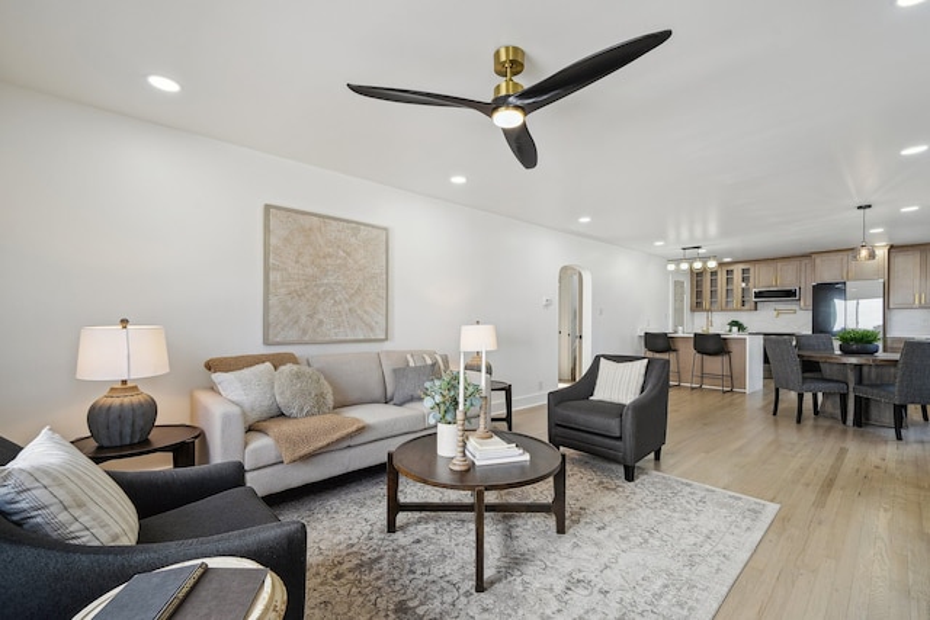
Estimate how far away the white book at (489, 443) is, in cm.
218.2
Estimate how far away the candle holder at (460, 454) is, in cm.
204.5
